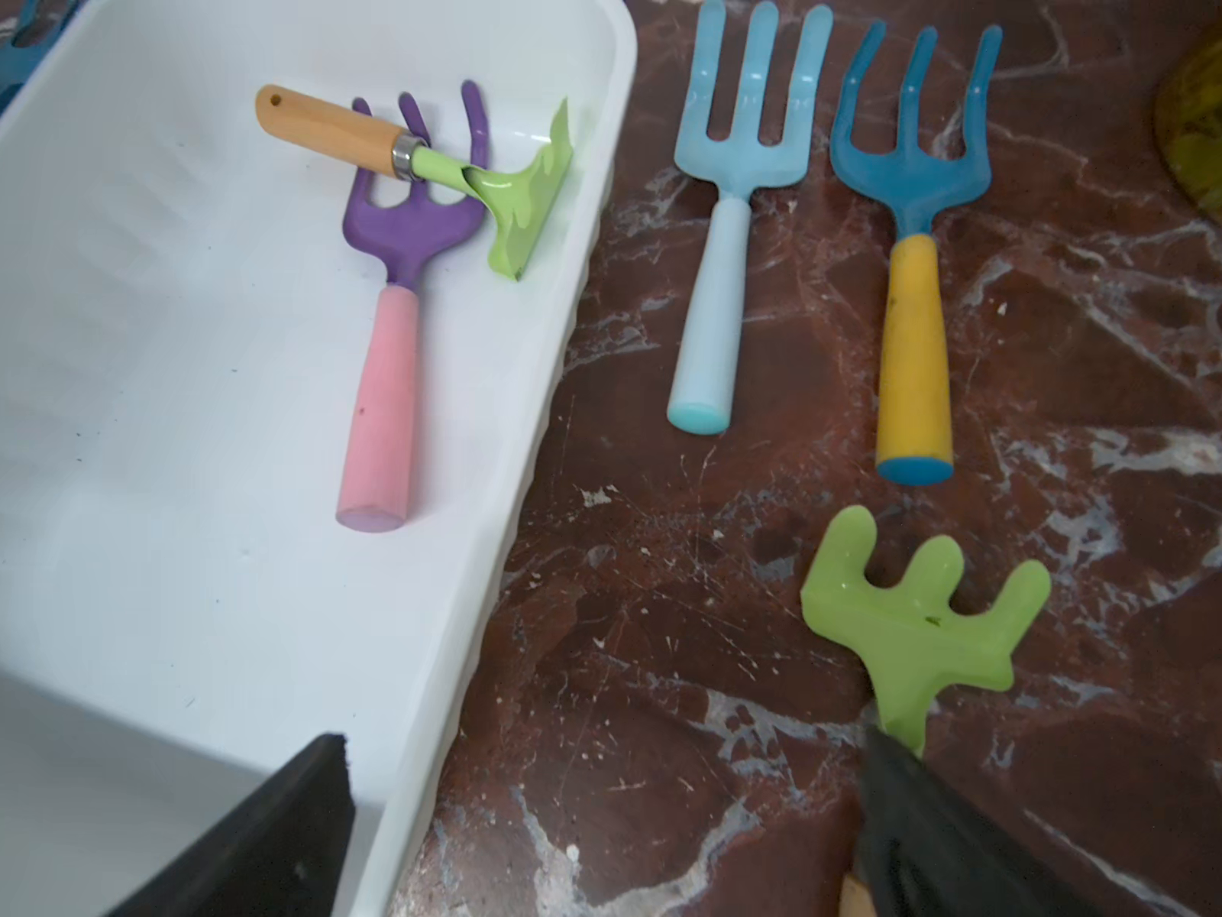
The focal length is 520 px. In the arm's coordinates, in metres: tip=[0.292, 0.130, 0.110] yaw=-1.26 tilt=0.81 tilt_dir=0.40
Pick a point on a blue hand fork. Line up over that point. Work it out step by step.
Blue hand fork: pixel (918, 183)
Spot straight below the gripper: (626, 708)
Error right in the image ~ 0.139 m
Error up in the image ~ 0.214 m
Image right, in the arm's axes = (cos(yaw), sin(yaw)) = (cos(-1.26), sin(-1.26)) = (0.306, -0.952)
Image up, in the arm's axes = (-sin(yaw), cos(yaw)) = (0.952, 0.306)
Move = error right * image right + error up * image up = 0.139 * (0.306, -0.952) + 0.214 * (0.952, 0.306) = (0.246, -0.067) m
New position = tip + move = (0.292, 0.130) + (0.246, -0.067) = (0.538, 0.063) m
Distance to move = sqrt(0.246**2 + (-0.067)**2) = 0.255 m
Lined up to begin with (within 0.02 m)? 0.255 >= 0.02, so no
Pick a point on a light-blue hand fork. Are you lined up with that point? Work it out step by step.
Light-blue hand fork: pixel (735, 163)
Spot straight below the gripper: (626, 708)
Error right in the image ~ 0.055 m
Error up in the image ~ 0.230 m
Image right, in the arm's axes = (cos(yaw), sin(yaw)) = (cos(-1.26), sin(-1.26)) = (0.306, -0.952)
Image up, in the arm's axes = (-sin(yaw), cos(yaw)) = (0.952, 0.306)
Move = error right * image right + error up * image up = 0.055 * (0.306, -0.952) + 0.230 * (0.952, 0.306) = (0.236, 0.018) m
New position = tip + move = (0.292, 0.130) + (0.236, 0.018) = (0.528, 0.148) m
Distance to move = sqrt(0.236**2 + 0.018**2) = 0.237 m
Lined up (within 0.02 m)? 0.237 >= 0.02, so no
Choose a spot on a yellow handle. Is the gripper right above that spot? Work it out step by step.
Yellow handle: pixel (913, 428)
Spot straight below the gripper: (626, 708)
Error right in the image ~ 0.110 m
Error up in the image ~ 0.094 m
Image right, in the arm's axes = (cos(yaw), sin(yaw)) = (cos(-1.26), sin(-1.26)) = (0.306, -0.952)
Image up, in the arm's axes = (-sin(yaw), cos(yaw)) = (0.952, 0.306)
Move = error right * image right + error up * image up = 0.110 * (0.306, -0.952) + 0.094 * (0.952, 0.306) = (0.123, -0.076) m
New position = tip + move = (0.292, 0.130) + (0.123, -0.076) = (0.415, 0.054) m
Distance to move = sqrt(0.123**2 + (-0.076)**2) = 0.145 m
Lined up (within 0.02 m)? 0.145 >= 0.02, so no
